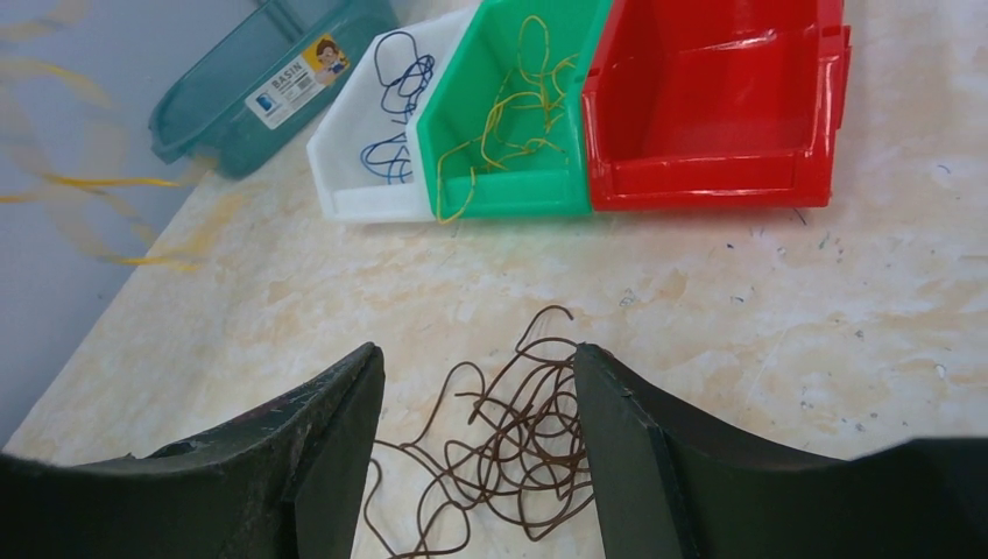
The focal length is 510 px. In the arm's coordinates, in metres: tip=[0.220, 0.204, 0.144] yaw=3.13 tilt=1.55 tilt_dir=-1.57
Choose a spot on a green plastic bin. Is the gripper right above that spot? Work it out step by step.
Green plastic bin: at (540, 189)
Where the gripper would land: (613, 481)
Error right in the image: about -0.007 m
Error up in the image: about 0.165 m
Image right, in the arm's axes = (cos(yaw), sin(yaw)) = (cos(3.13), sin(3.13)) = (-1.000, 0.012)
Image up, in the arm's axes = (-sin(yaw), cos(yaw)) = (-0.012, -1.000)
Move = error right * image right + error up * image up = -0.007 * (-1.000, 0.012) + 0.165 * (-0.012, -1.000) = (0.005, -0.165) m
New position = tip + move = (0.220, 0.204) + (0.005, -0.165) = (0.225, 0.039) m
Length of the move = sqrt(0.005^2 + (-0.165)^2) = 0.165 m
Lined up (within 0.02 m)? 0.165 >= 0.02, so no
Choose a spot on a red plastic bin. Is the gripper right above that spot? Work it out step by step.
Red plastic bin: at (714, 86)
Where the gripper would land: (613, 481)
Error right in the image: about 0.114 m
Error up in the image: about 0.243 m
Image right, in the arm's axes = (cos(yaw), sin(yaw)) = (cos(3.13), sin(3.13)) = (-1.000, 0.012)
Image up, in the arm's axes = (-sin(yaw), cos(yaw)) = (-0.012, -1.000)
Move = error right * image right + error up * image up = 0.114 * (-1.000, 0.012) + 0.243 * (-0.012, -1.000) = (-0.117, -0.242) m
New position = tip + move = (0.220, 0.204) + (-0.117, -0.242) = (0.103, -0.038) m
Length of the move = sqrt((-0.117)^2 + (-0.242)^2) = 0.269 m
Lined up (within 0.02 m)? 0.269 >= 0.02, so no
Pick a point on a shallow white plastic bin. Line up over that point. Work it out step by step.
Shallow white plastic bin: at (361, 157)
Where the gripper would land: (613, 481)
Error right in the image: about -0.168 m
Error up in the image: about 0.289 m
Image right, in the arm's axes = (cos(yaw), sin(yaw)) = (cos(3.13), sin(3.13)) = (-1.000, 0.012)
Image up, in the arm's axes = (-sin(yaw), cos(yaw)) = (-0.012, -1.000)
Move = error right * image right + error up * image up = -0.168 * (-1.000, 0.012) + 0.289 * (-0.012, -1.000) = (0.165, -0.291) m
New position = tip + move = (0.220, 0.204) + (0.165, -0.291) = (0.385, -0.087) m
Length of the move = sqrt(0.165^2 + (-0.291)^2) = 0.335 m
Already lined up (within 0.02 m)? 0.335 >= 0.02, so no
